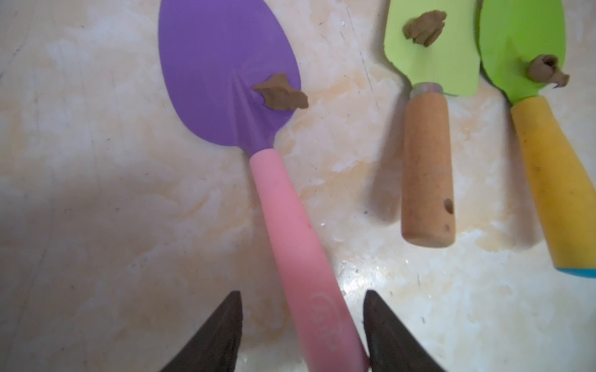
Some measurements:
The soil at (279, 95) is approximately 18 millimeters in width.
The range from the camera to the soil at (279, 95) is 117 millimeters.
The distance between the lens and the trowel at (268, 167) is 107 millimeters.
